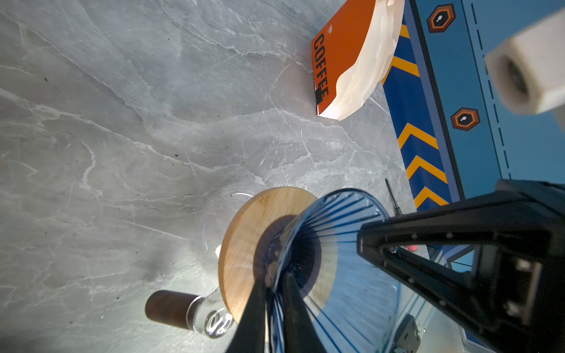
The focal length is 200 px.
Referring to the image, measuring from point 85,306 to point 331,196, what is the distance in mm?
231

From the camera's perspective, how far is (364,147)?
40.3 cm

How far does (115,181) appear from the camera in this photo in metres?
0.193

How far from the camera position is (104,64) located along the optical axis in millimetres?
196

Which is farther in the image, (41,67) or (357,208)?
(41,67)

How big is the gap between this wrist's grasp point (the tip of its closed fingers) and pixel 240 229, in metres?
0.044

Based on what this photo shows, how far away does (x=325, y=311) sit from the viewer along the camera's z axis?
0.445 feet

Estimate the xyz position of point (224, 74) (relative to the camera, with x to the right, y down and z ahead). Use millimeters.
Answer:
(-66, -120, 260)

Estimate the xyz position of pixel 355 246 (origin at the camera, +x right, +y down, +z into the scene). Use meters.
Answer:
(0.055, 0.048, 0.136)

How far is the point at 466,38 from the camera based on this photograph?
378 mm

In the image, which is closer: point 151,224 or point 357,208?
point 357,208

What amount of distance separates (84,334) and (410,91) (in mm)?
661

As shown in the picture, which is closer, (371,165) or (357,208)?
(357,208)

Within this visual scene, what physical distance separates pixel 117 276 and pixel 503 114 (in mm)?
643

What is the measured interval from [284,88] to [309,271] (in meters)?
0.251

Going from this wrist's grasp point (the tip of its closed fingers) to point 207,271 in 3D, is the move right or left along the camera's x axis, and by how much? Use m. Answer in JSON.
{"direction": "left", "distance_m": 0.078}

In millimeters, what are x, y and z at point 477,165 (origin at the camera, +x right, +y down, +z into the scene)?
(438, -15, 428)

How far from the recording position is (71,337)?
169 mm

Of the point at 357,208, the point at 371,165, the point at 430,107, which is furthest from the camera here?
the point at 430,107

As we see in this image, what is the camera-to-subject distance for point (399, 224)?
119mm

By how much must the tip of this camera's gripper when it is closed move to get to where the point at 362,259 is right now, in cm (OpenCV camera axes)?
(6.0, 0.5, 4.1)

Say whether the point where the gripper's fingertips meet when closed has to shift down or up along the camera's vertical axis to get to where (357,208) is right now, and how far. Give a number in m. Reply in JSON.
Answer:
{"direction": "up", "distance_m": 0.029}

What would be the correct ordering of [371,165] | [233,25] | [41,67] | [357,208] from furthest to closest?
[371,165] → [233,25] → [41,67] → [357,208]

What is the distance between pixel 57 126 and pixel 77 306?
0.490 feet

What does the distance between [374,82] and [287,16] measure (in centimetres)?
17.4

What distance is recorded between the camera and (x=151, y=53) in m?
0.218

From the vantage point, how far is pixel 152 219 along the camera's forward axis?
20.6cm
